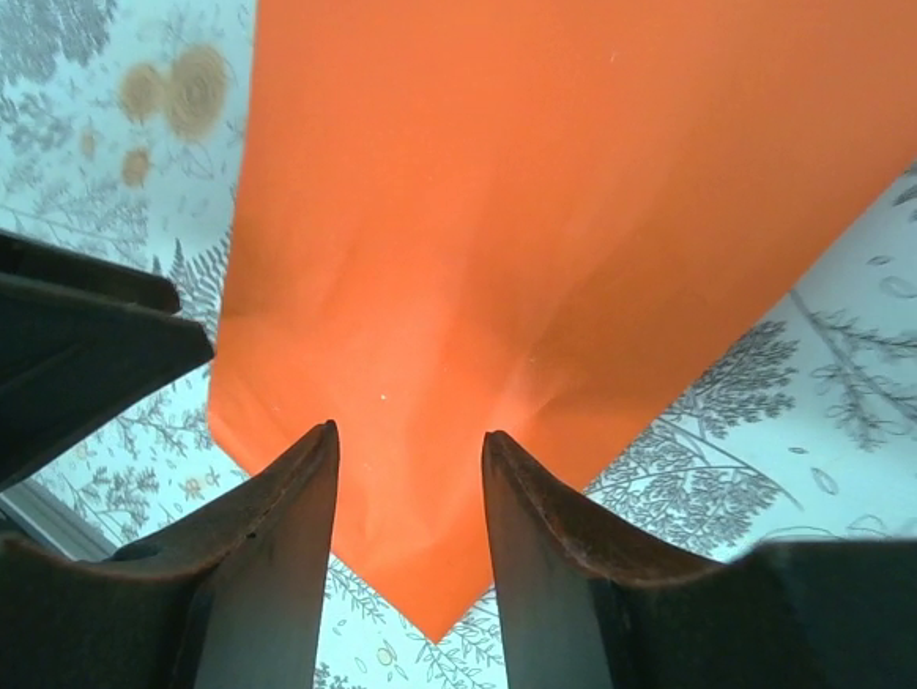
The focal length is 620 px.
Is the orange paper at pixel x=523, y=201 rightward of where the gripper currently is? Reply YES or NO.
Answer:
YES
